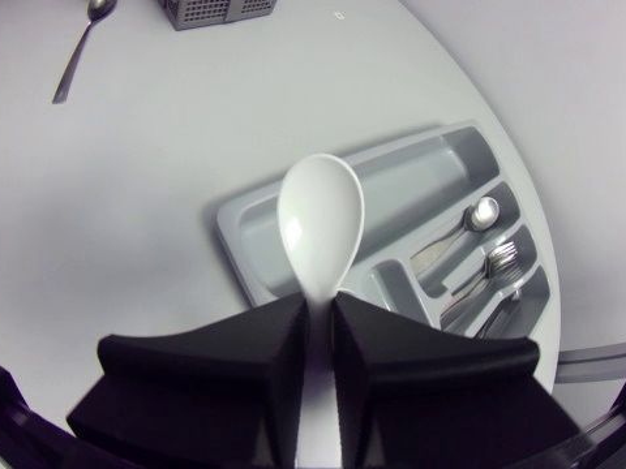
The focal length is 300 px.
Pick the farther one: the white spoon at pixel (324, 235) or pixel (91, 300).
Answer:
It would be pixel (91, 300).
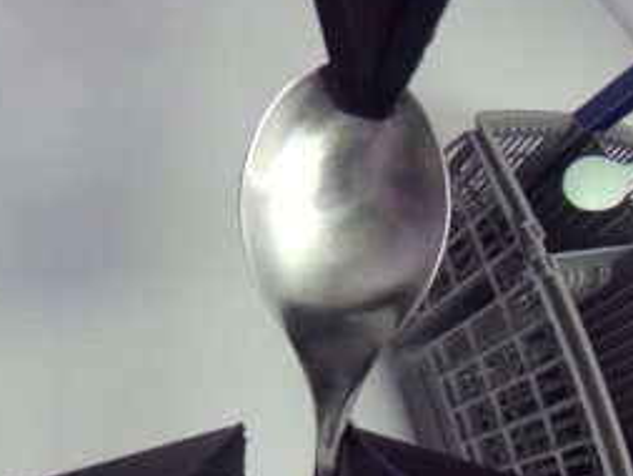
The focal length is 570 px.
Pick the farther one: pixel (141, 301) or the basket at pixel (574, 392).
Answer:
It would be pixel (141, 301).
